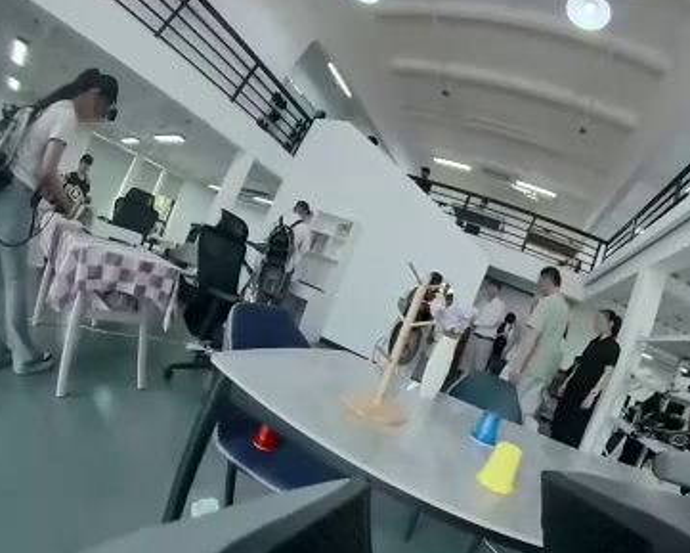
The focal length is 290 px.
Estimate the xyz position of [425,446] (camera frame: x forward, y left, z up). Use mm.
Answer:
(488, -139, -331)

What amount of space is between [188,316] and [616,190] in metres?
7.093

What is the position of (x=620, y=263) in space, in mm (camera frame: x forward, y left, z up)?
(2626, -3413, 361)

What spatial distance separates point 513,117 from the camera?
5587mm

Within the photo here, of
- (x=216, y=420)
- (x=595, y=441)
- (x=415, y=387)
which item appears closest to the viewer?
(x=216, y=420)

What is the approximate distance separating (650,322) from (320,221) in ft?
14.820

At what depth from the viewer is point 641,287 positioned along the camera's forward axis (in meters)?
1.892

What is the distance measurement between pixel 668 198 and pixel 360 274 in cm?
430.8

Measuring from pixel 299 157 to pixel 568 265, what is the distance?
207.27 inches

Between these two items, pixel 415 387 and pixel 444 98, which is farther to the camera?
pixel 444 98

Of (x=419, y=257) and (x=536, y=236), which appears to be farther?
(x=536, y=236)

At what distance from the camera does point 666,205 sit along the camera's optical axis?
2240mm

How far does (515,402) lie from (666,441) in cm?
146.7

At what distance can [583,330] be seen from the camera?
4048 millimetres

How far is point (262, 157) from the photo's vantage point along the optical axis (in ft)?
16.427

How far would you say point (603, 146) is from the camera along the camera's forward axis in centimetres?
448.8

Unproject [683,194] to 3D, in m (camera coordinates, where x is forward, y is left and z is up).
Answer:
(1.859, -3.652, 1.262)

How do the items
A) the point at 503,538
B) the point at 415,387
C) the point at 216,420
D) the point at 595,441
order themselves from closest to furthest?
the point at 503,538, the point at 216,420, the point at 415,387, the point at 595,441

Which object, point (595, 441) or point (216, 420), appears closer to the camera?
point (216, 420)

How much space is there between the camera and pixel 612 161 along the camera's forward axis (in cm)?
462.3

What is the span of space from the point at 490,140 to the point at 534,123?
1.422 metres

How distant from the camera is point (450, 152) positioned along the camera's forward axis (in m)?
8.064

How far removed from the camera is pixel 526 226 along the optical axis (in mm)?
4983
